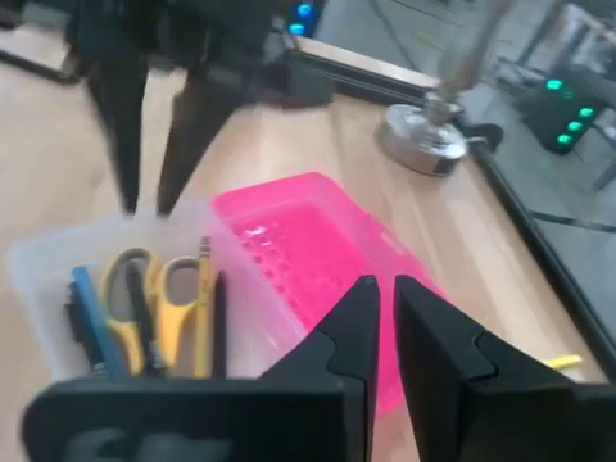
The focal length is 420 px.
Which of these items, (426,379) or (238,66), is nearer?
(426,379)

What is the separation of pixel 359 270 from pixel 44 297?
0.240 metres

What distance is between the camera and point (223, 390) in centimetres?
3.5

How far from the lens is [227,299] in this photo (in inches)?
12.47

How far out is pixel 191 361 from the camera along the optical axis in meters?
0.279

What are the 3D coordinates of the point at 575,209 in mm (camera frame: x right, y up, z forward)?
(1819, 144, 2681)

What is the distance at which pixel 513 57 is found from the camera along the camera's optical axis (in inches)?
159.34

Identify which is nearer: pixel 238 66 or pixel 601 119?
pixel 238 66

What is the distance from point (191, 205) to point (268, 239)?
0.245 ft

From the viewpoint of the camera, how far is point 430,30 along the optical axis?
415.2cm

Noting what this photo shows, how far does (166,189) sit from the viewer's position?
0.235 m

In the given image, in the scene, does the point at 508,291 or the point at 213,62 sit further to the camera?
the point at 508,291

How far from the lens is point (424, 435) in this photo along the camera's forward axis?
0.078m

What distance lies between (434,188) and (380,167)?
3.01 inches

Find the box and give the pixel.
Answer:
[49,262]

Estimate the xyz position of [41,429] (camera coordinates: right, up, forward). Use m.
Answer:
(-0.022, -0.017, 0.036)

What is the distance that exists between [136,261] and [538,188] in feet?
9.756

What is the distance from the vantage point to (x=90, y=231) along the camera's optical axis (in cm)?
29.8
